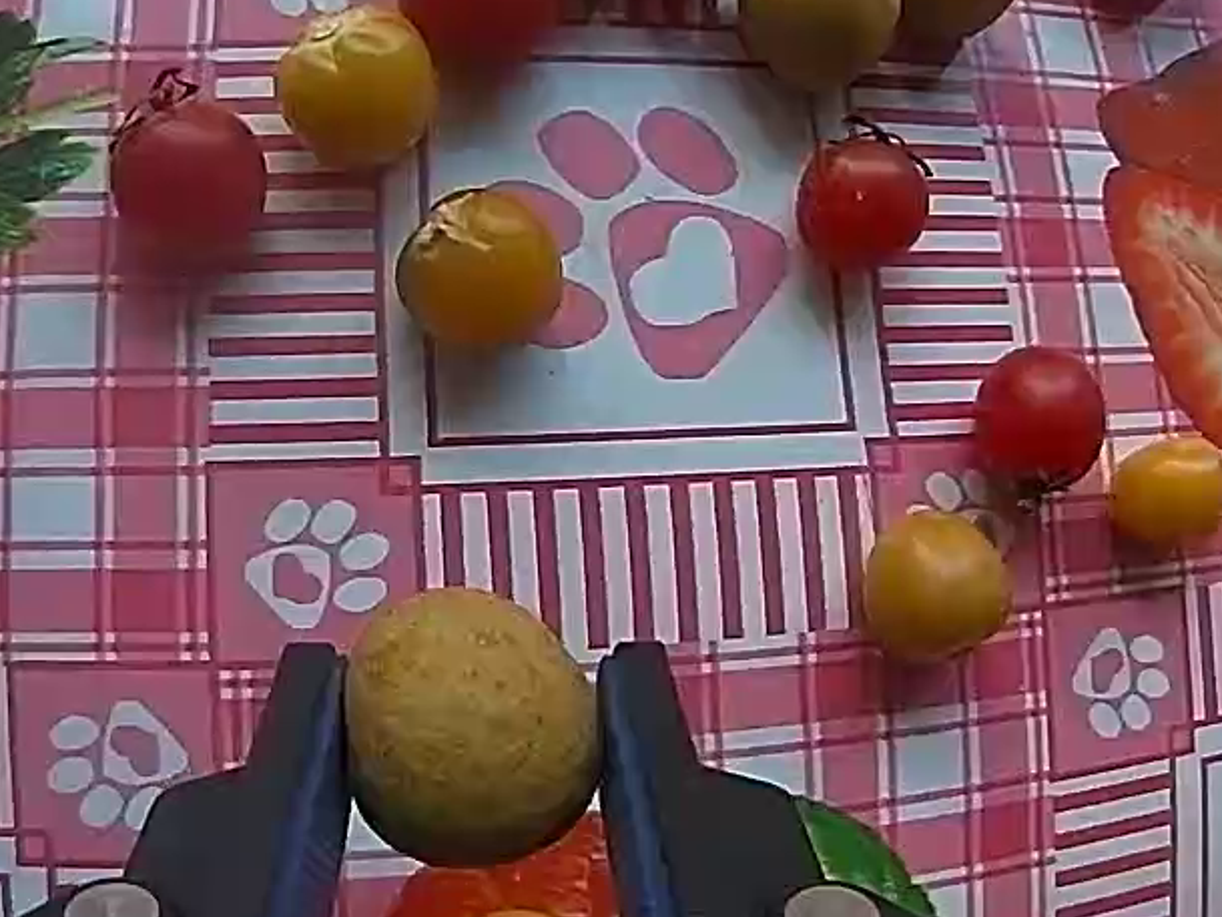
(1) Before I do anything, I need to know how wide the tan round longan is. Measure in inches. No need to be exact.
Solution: 1 inch
